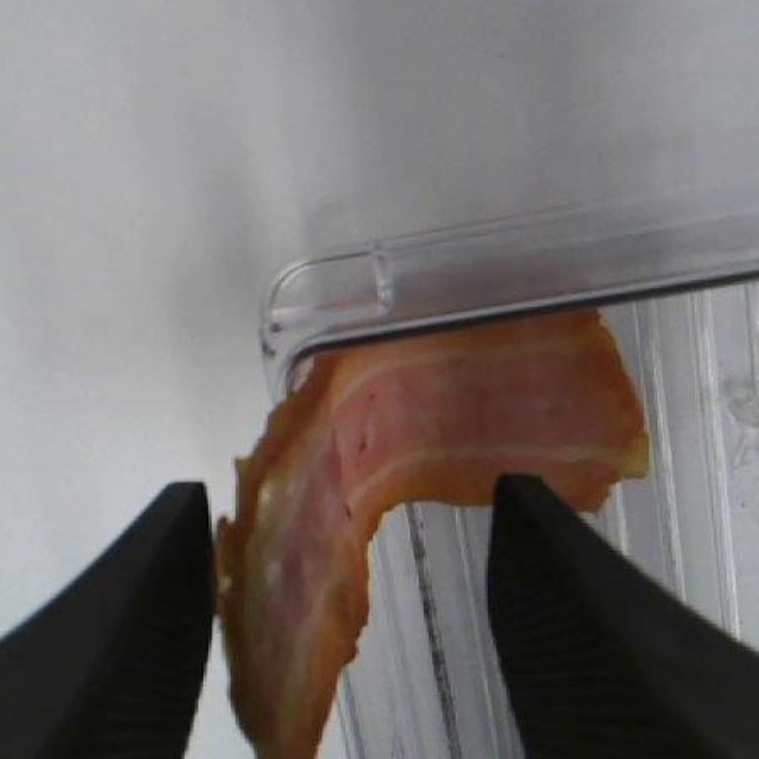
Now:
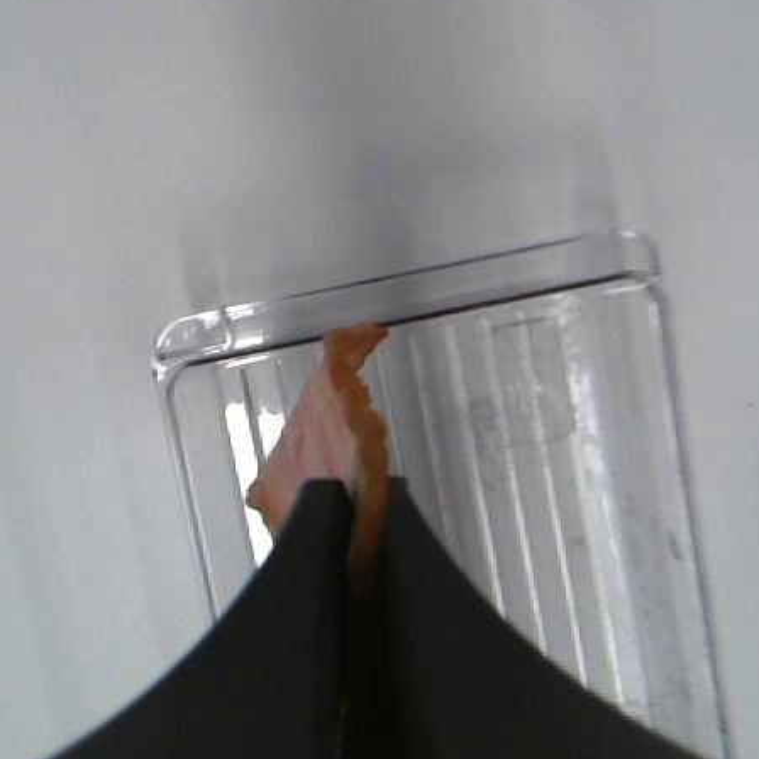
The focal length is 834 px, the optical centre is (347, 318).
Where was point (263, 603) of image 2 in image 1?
on the gripper
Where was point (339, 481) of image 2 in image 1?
on the gripper
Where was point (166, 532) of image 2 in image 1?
hidden
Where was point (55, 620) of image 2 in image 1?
hidden
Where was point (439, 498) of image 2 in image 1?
[667, 516]
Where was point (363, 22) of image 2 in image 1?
out of view
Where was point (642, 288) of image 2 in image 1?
out of view
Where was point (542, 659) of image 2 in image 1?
on the gripper
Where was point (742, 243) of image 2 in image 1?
out of view
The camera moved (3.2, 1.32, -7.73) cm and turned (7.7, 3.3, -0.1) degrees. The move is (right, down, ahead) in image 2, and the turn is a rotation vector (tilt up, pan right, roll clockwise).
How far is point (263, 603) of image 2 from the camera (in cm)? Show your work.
Match in image 1: it moves with the camera, so can't triangulate
Depth by eye ≈ 8.4 cm
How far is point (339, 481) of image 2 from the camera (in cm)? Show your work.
Match in image 1: it moves with the camera, so can't triangulate
Depth by eye ≈ 11.5 cm
